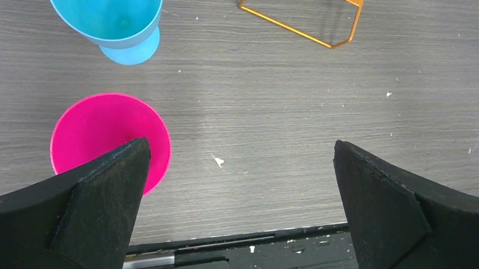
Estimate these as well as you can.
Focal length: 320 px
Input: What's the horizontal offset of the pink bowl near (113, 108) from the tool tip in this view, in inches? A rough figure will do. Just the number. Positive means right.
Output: -4
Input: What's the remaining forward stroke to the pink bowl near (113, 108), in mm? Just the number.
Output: 84
